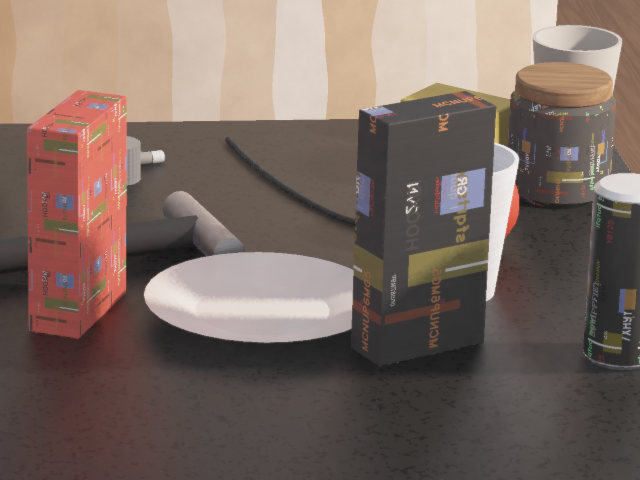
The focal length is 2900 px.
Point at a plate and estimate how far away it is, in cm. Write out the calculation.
Location: (255, 297)
Edges: (145, 297), (352, 297)
Size in the image = 352 - 145 = 207 px
Real size: about 15.5 cm
Depth = focal length * real size / size in the image = 2900 * 15.5 / 207 = 217.1 cm
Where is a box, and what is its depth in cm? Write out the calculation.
Location: (422, 226)
Edges: (418, 357), (427, 97)
Size in the image = sqrt((427 - 418)^2 + (357 - 97)^2) = 260 px
Real size: about 18.9 cm
Depth = focal length * real size / size in the image = 2900 * 18.9 / 260 = 210.8 cm
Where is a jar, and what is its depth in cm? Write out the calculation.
Location: (561, 132)
Edges: (556, 207), (565, 62)
Size in the image = sqrt((565 - 556)^2 + (207 - 62)^2) = 145 px
Real size: about 12.6 cm
Depth = focal length * real size / size in the image = 2900 * 12.6 / 145 = 252.0 cm
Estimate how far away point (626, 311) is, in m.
2.062
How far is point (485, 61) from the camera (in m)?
2.834
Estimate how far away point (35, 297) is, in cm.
210.6
